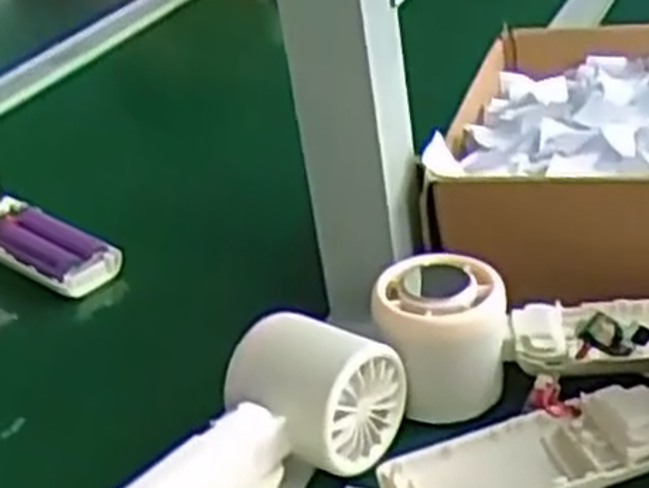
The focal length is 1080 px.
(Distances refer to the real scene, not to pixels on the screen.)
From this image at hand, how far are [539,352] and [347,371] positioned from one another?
0.286ft

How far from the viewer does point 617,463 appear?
15.32 inches

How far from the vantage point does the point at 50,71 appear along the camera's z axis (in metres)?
1.037

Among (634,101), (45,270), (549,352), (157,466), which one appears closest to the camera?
(157,466)

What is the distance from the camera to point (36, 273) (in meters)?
0.614

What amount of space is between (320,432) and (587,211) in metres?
0.165

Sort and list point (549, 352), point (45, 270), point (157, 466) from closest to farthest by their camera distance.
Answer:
point (157, 466), point (549, 352), point (45, 270)

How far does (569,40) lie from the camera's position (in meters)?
0.645

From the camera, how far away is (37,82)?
103.2cm

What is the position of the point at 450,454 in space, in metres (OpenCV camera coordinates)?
(0.048, 0.080, 0.410)

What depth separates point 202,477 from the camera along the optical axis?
392 mm

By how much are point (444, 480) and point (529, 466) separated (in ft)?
0.113

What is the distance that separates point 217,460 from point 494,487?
0.105 meters

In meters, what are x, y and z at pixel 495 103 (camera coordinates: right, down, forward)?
(0.098, -0.080, 0.618)

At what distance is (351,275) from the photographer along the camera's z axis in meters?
0.529

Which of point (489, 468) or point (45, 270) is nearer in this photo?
point (489, 468)

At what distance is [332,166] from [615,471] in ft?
0.644

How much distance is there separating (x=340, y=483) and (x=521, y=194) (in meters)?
0.158

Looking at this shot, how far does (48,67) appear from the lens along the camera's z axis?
3.436 feet

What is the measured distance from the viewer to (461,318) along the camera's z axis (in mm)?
437

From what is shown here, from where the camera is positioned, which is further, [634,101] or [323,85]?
[634,101]

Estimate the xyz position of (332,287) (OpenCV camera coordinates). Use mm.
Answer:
(4, 22, 537)

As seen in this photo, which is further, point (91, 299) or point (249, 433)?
point (91, 299)
